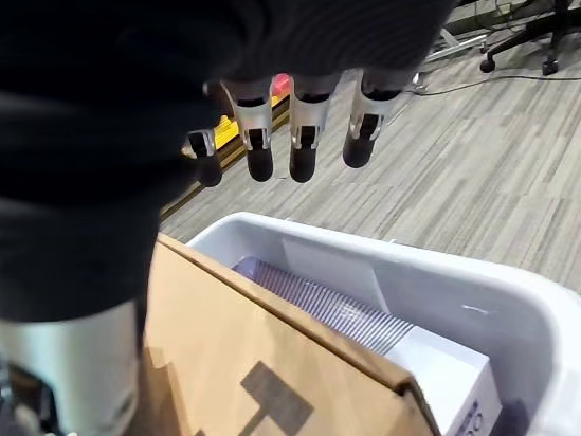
**Question:** i need the depth for pixel (x=501, y=22)
**Answer:** Approximately 183.5cm

**Question:** Which of pixel (x=255, y=407) and pixel (x=469, y=120) is at the greater distance from the camera?
**Answer:** Pixel (x=469, y=120)

**Question:** In terms of distance to the camera, which is greater: pixel (x=527, y=72) or pixel (x=288, y=373)?
**Answer:** Pixel (x=527, y=72)

**Question:** Say the depth of pixel (x=378, y=200).
**Answer:** Approximately 113.5cm

**Question:** Tell me the distance from the viewpoint to pixel (x=150, y=342).
**Answer:** Approximately 18.1cm

**Question:** distance from pixel (x=255, y=407) to pixel (x=378, y=200)?
**Answer:** Approximately 105.7cm

